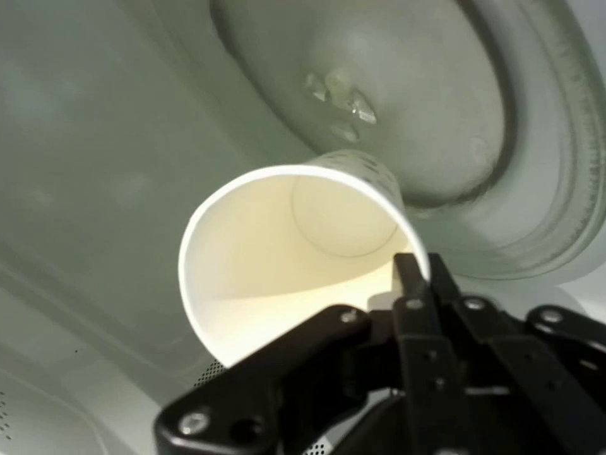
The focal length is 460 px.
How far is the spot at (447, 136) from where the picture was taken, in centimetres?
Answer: 21.6 cm
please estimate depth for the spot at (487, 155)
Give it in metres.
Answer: 0.207 m
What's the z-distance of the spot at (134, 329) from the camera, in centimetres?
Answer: 38.2 cm
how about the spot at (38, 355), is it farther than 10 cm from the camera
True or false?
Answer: True
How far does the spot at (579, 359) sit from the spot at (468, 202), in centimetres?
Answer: 14.8 cm
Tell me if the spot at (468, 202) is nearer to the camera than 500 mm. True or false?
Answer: True
